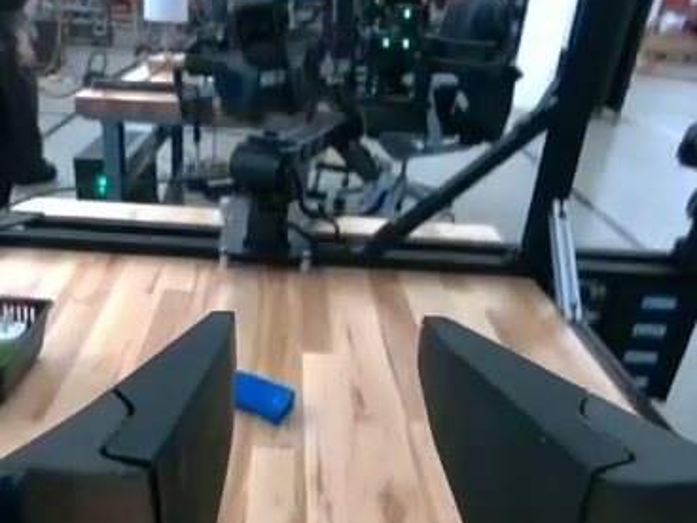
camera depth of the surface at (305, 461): 497 millimetres
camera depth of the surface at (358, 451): 517 millimetres
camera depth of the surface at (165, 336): 629 millimetres
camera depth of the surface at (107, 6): 3946 millimetres
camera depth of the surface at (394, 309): 738 millimetres
